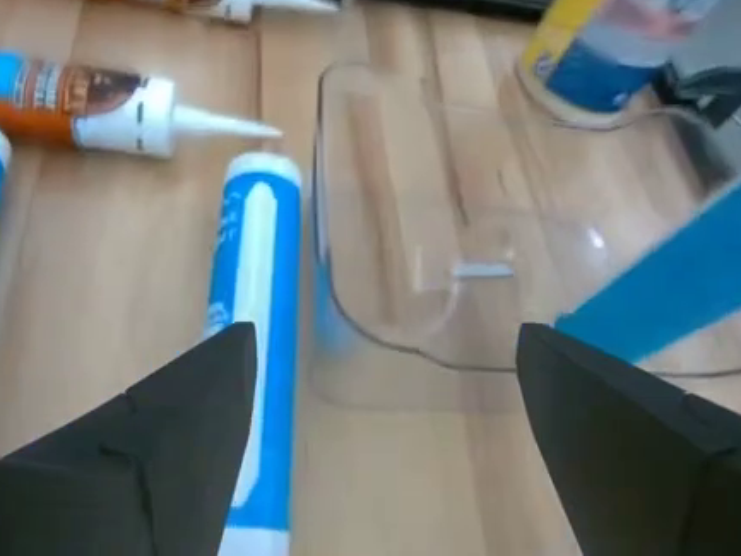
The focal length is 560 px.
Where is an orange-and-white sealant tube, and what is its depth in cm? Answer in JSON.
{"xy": [72, 105], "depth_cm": 32.2}
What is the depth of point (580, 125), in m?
0.484
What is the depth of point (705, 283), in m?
0.250
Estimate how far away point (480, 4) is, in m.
0.537
